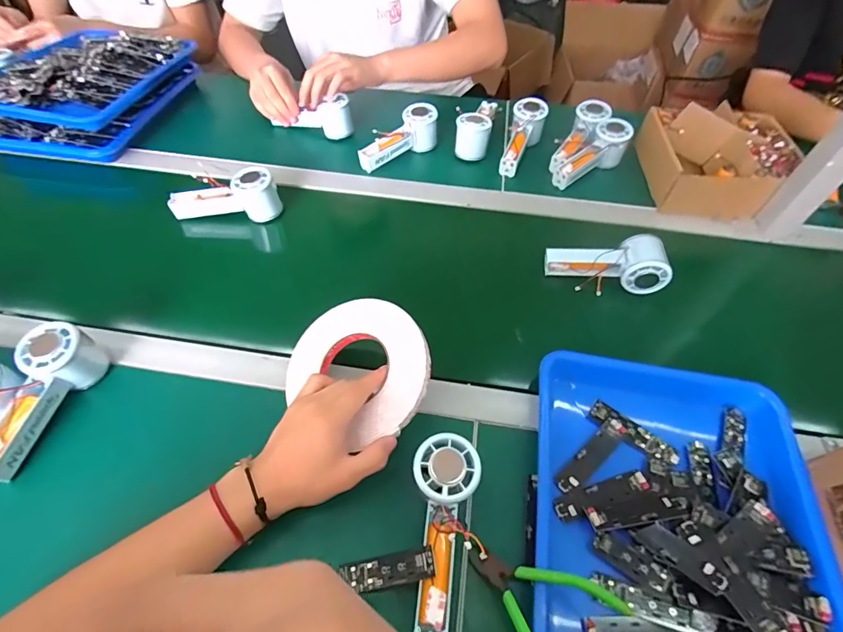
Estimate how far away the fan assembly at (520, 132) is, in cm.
72.6
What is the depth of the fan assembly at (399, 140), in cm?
72.1
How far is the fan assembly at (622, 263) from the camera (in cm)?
55.9
